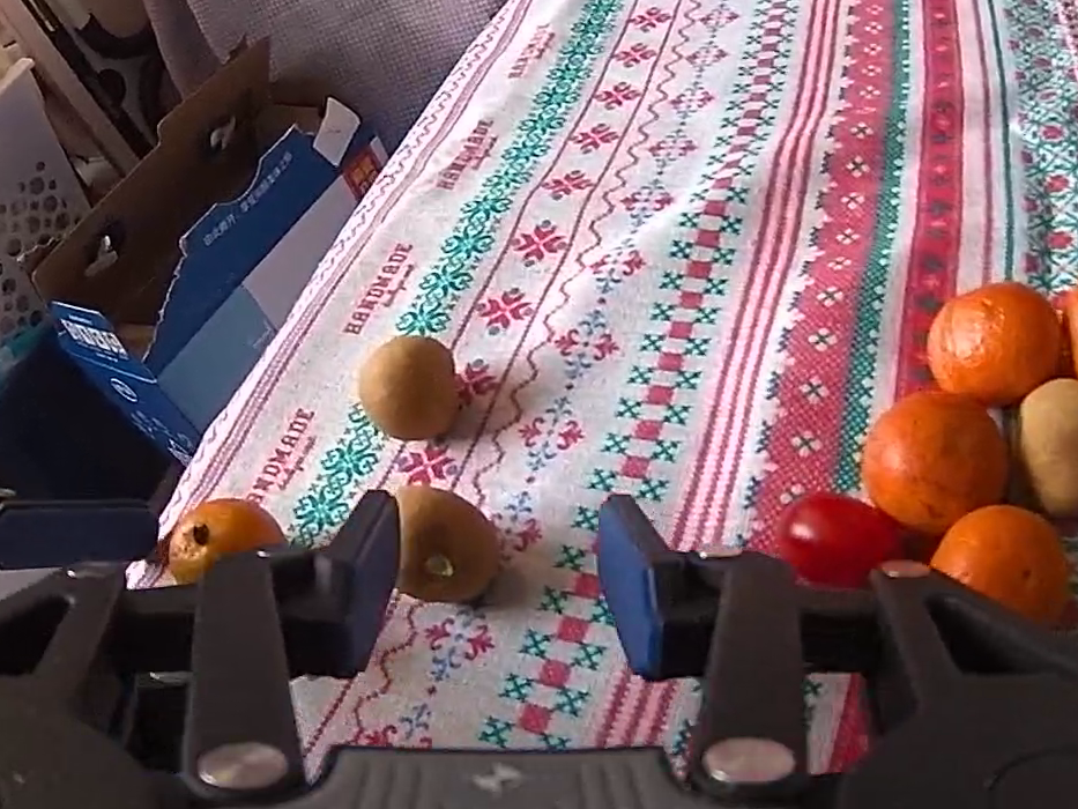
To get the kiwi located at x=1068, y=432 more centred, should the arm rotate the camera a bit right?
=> Yes.
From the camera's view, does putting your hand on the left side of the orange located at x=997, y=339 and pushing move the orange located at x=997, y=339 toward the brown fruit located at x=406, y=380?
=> No.
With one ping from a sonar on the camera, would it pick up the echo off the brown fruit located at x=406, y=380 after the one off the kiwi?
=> Yes.
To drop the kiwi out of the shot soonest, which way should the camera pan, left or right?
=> Left.
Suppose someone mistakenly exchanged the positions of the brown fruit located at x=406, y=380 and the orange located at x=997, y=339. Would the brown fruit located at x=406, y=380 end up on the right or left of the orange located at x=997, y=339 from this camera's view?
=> Right.
